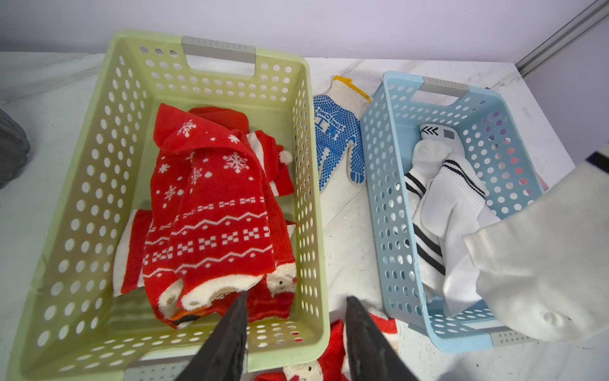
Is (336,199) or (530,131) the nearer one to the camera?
(336,199)

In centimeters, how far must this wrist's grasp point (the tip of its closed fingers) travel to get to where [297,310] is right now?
16.3

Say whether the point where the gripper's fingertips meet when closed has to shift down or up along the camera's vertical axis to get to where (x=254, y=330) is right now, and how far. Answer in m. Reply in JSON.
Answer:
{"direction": "down", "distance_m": 0.078}

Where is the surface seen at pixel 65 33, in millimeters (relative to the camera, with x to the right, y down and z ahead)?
(-330, -203, 301)

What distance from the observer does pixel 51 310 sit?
15.4 cm

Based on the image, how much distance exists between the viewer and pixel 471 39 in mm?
451

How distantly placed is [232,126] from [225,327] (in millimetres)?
258

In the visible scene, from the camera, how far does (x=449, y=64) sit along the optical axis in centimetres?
46.3

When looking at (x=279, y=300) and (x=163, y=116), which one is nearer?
(x=163, y=116)

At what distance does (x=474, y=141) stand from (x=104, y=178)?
0.51 m

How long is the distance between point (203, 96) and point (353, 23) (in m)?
0.28

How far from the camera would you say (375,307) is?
26.7cm

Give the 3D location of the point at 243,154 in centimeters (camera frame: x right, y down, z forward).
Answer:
(-5.4, -3.0, 20.6)

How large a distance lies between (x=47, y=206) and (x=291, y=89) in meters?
0.31

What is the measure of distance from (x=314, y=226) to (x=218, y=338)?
0.477 feet

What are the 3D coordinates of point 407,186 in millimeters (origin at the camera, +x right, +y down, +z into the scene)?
(144, -1, 286)

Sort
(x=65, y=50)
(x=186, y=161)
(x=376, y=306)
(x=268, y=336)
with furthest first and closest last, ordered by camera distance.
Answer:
(x=65, y=50) → (x=376, y=306) → (x=186, y=161) → (x=268, y=336)

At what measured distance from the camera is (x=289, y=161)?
0.28 metres

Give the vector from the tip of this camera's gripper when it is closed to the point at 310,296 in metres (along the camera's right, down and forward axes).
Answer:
(0.010, 0.047, 0.109)

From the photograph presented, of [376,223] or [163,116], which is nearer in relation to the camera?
[163,116]

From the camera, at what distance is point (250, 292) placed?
22.1 centimetres

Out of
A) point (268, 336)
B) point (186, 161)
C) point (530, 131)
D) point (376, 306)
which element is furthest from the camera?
point (530, 131)

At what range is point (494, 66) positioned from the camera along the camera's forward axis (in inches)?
19.54

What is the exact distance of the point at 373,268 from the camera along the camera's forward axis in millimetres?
282

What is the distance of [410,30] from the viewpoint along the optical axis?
403 millimetres

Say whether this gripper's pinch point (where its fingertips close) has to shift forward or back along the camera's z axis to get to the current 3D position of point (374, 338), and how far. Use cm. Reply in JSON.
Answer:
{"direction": "back", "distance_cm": 2.5}

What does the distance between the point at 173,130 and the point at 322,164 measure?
0.586 ft
